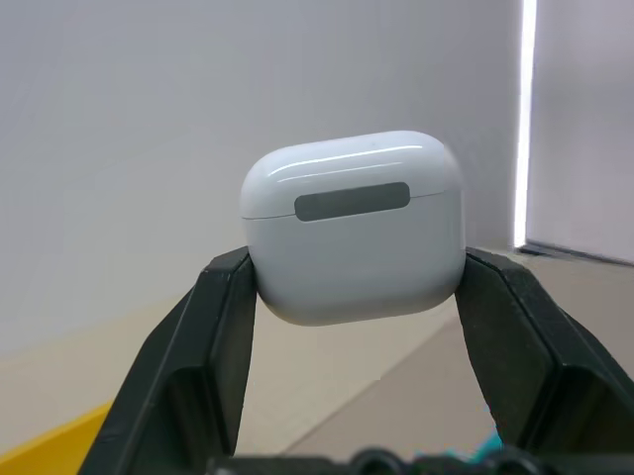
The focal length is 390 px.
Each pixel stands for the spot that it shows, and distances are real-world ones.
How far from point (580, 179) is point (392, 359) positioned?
0.828m

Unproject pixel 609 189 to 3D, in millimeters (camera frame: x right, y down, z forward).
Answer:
(691, -119, 912)

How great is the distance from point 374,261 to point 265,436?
0.295 metres

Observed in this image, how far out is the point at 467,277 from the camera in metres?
0.092

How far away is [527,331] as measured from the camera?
6.5 cm

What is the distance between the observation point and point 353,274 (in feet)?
0.284

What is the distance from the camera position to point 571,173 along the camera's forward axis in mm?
970

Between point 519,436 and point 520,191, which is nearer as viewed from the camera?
point 519,436

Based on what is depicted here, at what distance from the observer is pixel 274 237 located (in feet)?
0.278

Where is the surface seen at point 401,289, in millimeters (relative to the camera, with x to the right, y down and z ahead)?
(19, 11, 87)

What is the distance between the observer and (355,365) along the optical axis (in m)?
0.420

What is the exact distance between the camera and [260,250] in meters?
0.086

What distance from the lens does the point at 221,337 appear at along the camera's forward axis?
0.066 m

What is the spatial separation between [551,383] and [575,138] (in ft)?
3.601

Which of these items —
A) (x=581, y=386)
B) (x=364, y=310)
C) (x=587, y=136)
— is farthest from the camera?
(x=587, y=136)

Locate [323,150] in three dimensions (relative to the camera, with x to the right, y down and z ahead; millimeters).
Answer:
(1, -19, 85)

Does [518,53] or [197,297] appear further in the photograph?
[518,53]

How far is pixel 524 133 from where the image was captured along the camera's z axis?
1.037m

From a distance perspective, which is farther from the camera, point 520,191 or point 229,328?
point 520,191

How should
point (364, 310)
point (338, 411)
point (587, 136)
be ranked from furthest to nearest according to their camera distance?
point (587, 136) → point (338, 411) → point (364, 310)

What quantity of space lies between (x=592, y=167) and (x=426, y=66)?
18.52 inches

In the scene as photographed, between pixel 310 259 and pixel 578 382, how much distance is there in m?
0.052

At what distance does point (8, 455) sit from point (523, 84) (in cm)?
118.5
